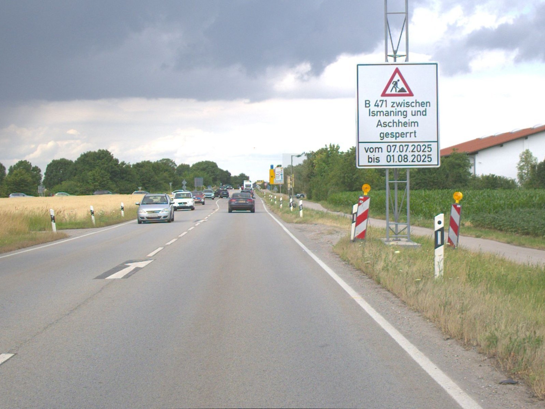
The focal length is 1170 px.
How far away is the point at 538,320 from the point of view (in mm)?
11020

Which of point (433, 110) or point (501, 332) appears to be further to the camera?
point (433, 110)

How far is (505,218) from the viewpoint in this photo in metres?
43.6

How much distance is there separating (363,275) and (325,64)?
899cm

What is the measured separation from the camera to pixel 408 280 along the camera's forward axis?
16780mm

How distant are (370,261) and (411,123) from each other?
695 centimetres

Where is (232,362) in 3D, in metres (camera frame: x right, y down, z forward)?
(-0.35, 1.35, 10.10)

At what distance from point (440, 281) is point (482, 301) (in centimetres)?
278

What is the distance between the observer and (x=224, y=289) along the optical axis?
672 inches

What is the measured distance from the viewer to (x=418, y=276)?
15.7m

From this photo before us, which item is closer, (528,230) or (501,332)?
(501,332)

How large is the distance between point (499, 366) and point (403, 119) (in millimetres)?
18437

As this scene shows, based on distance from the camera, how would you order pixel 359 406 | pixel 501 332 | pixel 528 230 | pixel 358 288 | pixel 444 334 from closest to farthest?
pixel 359 406 → pixel 501 332 → pixel 444 334 → pixel 358 288 → pixel 528 230

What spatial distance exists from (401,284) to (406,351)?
245 inches

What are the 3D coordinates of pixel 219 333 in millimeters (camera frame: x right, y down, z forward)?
(-545, 1324, 12042)

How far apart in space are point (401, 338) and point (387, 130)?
54.0ft

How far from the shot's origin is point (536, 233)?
38.9 m

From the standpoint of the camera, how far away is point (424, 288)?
50.5 feet

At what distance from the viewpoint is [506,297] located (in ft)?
45.0

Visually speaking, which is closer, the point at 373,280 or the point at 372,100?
the point at 373,280

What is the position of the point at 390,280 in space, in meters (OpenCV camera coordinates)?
(1.82, 1.17, 18.15)

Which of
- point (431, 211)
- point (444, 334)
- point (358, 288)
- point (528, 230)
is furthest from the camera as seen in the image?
point (431, 211)

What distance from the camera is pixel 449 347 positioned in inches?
436
